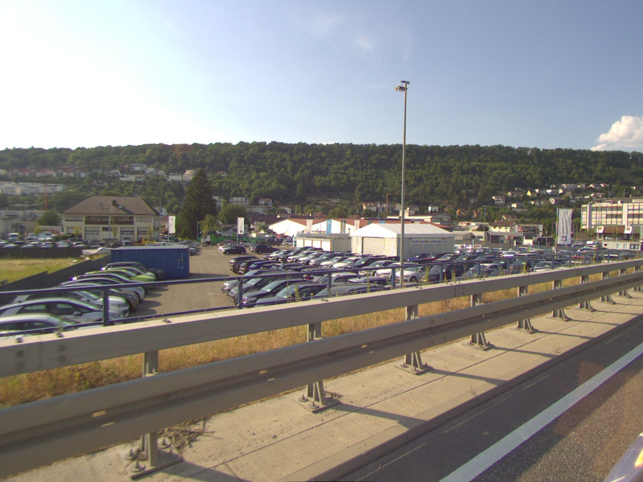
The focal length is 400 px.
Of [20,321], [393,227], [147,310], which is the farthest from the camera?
[393,227]

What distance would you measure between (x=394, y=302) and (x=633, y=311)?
11.5m

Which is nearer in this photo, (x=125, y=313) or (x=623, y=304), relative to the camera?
(x=623, y=304)

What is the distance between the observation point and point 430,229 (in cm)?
5773

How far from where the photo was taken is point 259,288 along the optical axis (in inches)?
809

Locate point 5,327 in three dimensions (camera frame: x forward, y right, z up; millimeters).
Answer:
(11119, -8573, -2273)

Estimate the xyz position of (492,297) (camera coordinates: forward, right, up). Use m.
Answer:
(8.29, 3.61, -1.14)

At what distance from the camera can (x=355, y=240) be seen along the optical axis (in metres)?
60.6

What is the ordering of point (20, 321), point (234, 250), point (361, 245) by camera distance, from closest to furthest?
1. point (20, 321)
2. point (361, 245)
3. point (234, 250)

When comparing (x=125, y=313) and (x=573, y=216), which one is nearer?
(x=125, y=313)

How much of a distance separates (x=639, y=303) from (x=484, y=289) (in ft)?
17.4

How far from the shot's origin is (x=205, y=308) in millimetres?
20719

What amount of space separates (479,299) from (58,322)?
489 inches

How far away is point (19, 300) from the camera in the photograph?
53.4ft

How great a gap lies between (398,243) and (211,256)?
28832 mm

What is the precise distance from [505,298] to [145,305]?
62.5 ft

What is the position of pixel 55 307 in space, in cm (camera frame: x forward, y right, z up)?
(1588, -1036, -251)

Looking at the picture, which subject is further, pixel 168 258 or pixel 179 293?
pixel 168 258

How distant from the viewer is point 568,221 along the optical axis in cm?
4529

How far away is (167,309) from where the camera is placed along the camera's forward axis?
20.6 metres

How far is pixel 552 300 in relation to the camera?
19.0 ft

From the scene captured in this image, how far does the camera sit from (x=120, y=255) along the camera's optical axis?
33.5 m

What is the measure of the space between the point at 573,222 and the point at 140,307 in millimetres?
45640
